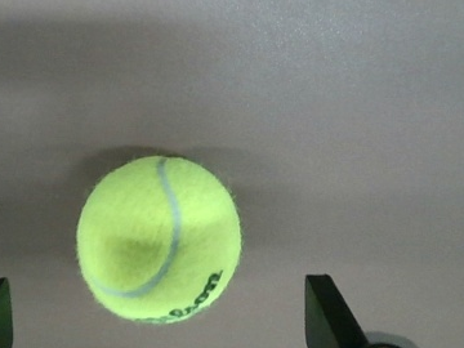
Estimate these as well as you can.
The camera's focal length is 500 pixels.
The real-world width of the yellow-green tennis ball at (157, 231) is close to 6.5 cm.
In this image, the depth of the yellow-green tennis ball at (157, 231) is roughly 18.8 cm.
